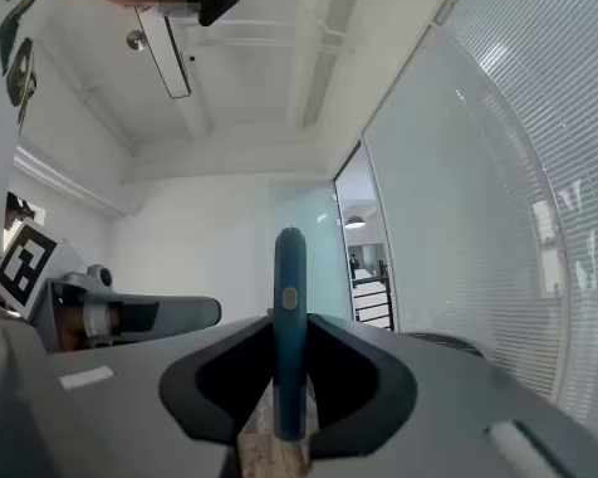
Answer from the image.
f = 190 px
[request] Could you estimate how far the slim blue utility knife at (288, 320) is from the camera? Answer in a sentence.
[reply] The distance between the camera and the slim blue utility knife at (288, 320) comes out to 0.3 feet.
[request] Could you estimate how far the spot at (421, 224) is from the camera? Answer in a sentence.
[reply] The distance between the camera and the spot at (421, 224) comes out to 3.6 feet.
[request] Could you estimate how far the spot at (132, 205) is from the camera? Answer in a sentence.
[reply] The distance between the camera and the spot at (132, 205) comes out to 6.7 feet.
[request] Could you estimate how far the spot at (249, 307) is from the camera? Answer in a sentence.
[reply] The distance between the camera and the spot at (249, 307) comes out to 6.8 feet.
